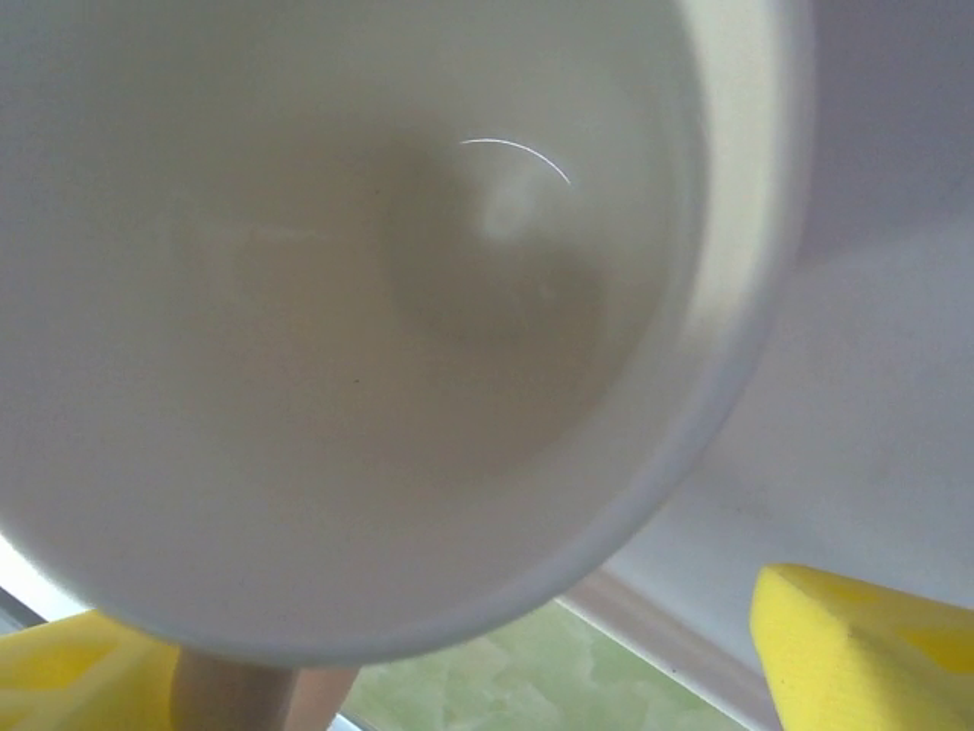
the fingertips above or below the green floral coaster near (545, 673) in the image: Above.
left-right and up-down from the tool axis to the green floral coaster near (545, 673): 1.3 centimetres to the right, then 6.7 centimetres down.
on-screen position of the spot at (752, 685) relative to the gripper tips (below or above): Below.
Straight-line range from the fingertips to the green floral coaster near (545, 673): 7.8 centimetres.
